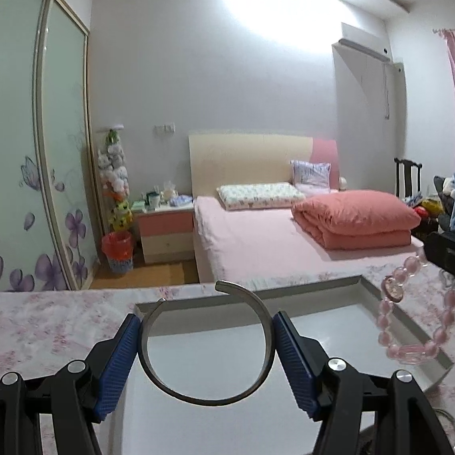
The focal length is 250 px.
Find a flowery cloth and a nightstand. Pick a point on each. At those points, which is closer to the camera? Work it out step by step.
Flowery cloth: at (28, 334), depth ≈ 27.1 cm
Nightstand: at (166, 227), depth ≈ 193.5 cm
Depths: 27.1 < 193.5
Closer to the camera: flowery cloth
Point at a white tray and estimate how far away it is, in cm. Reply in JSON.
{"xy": [164, 437], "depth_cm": 16.3}
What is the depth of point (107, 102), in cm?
175.4
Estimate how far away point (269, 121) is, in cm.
199.2
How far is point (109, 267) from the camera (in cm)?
203.4
